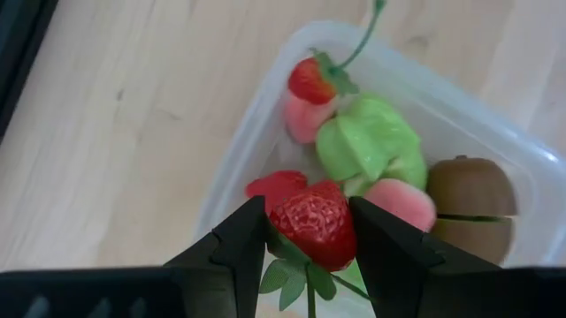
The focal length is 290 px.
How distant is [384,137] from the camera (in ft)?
0.435

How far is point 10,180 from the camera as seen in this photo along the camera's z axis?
0.498 ft

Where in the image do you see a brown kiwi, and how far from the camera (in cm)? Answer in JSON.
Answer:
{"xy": [471, 199], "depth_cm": 14.1}

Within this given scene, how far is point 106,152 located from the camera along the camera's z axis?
15.8 centimetres

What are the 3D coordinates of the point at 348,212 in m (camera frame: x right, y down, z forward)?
(0.021, 0.017, 0.095)

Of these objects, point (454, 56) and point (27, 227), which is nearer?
point (27, 227)

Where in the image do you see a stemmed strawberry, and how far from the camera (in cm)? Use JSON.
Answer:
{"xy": [311, 81], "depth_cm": 12.6}

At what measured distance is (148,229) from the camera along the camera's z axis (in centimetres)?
16.4

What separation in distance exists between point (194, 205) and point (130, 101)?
69mm

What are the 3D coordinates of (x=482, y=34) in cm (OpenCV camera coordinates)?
(13.3, -8.6, 19.0)

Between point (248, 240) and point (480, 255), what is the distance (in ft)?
0.436

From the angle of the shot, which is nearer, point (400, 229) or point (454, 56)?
point (400, 229)

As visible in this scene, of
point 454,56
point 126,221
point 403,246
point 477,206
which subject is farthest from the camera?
point 454,56

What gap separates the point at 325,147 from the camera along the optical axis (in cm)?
14.3

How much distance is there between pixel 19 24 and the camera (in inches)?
5.48

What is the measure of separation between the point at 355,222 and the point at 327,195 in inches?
0.51

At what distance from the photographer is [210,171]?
6.60 inches

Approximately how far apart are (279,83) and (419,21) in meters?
0.101

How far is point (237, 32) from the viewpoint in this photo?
6.55 inches
